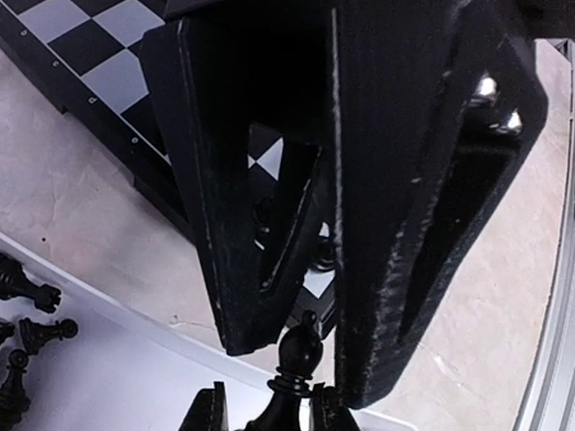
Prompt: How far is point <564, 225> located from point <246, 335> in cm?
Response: 31.3 centimeters

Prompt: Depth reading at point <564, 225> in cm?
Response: 31.5 centimeters

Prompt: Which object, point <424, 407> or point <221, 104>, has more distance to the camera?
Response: point <424, 407>

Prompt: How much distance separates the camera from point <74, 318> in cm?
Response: 17.3 centimeters

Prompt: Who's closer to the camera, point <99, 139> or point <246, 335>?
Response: point <246, 335>

